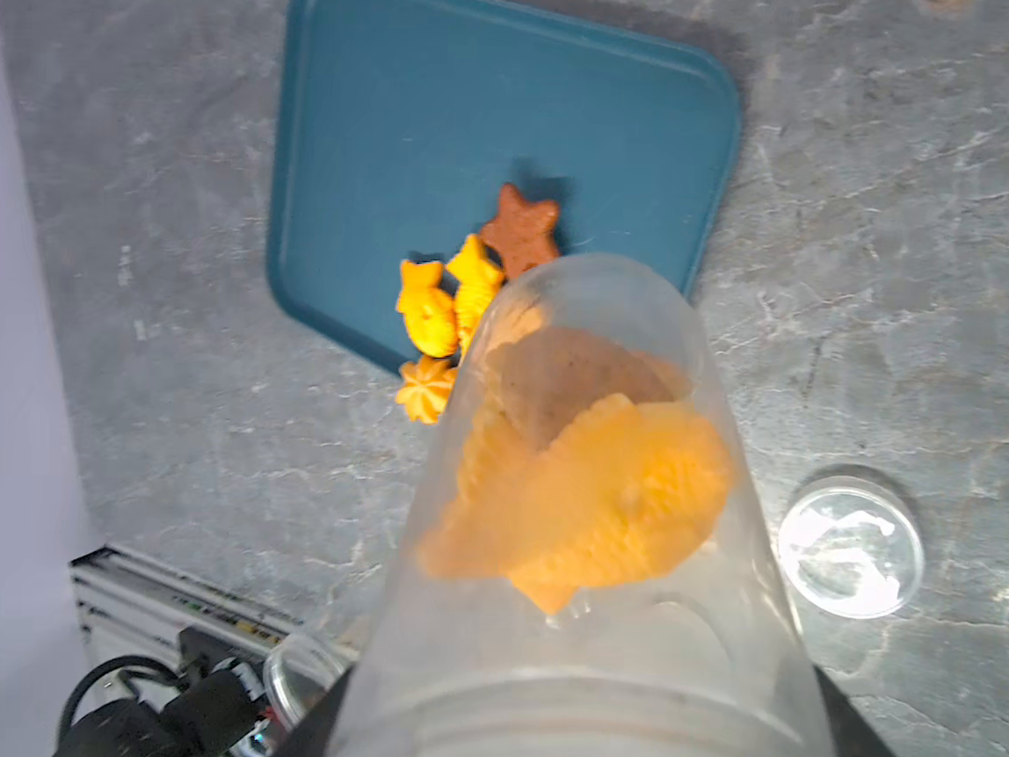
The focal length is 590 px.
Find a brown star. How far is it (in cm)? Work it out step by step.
Location: (518, 235)
Edge pixels: (505, 271), (541, 200)
Apparent size = √((541 - 505)² + (271 - 200)²) = 80 px
True size ≈ 4.3 cm
Distance from the camera = focal length × true size / apparent size = 590 × 4.3 / 80 = 31.7 cm
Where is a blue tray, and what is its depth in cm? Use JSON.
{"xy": [447, 91], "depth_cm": 35.3}
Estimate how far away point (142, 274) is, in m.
0.533
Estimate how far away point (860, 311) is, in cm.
27.8
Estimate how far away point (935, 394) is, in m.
0.270
